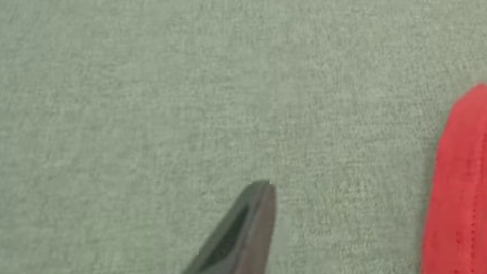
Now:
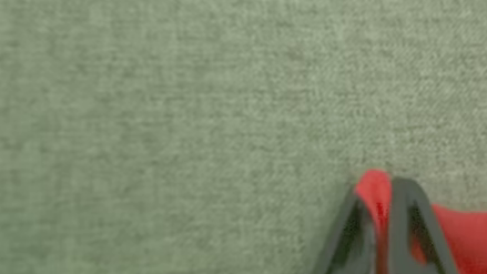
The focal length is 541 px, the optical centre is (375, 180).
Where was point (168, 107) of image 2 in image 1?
[373, 49]
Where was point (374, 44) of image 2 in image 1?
[452, 29]
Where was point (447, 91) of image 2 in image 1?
[486, 43]
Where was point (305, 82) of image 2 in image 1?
[424, 41]
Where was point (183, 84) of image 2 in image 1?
[378, 43]
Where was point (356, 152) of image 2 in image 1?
[448, 62]
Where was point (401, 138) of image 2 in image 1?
[466, 58]
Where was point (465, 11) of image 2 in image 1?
out of view
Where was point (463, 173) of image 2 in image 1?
out of view
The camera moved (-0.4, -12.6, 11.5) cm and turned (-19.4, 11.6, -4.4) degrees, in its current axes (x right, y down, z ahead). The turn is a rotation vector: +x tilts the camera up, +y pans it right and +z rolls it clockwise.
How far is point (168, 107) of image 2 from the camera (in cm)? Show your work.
Same point in image 1: (373, 49)
Lens distortion: small
Corrected for the turn = (373, 49) rotated by (19.4, -11.6, 4.4) degrees = (272, -182)
Parallax in y = -182 - 107 = -289 px
Pixels from centre = -182 - 180 = -362 px
Depth = (focal length × move down - pixels from centre × move ahead) / parallax = (541 × (-12.6) - (-362) × 11.5) / (-289) = (-6816.6 - (-4163)) / (-289) = -2653.6 / (-289) = 9.2 cm
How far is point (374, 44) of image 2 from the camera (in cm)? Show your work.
Same point in image 1: (452, 29)
Lens distortion: small
Corrected for the turn = (452, 29) rotated by (19.4, -11.6, 4.4) degrees = (366, -192)
Parallax in y = -192 - 44 = -236 px
Pixels from centre = -192 - 180 = -372 px
Depth = (focal length × move down - pixels from centre × move ahead) / parallax = (541 × (-12.6) - (-372) × 11.5) / (-236) = (-6816.6 - (-4278)) / (-236) = -2538.6 / (-236) = 10.8 cm
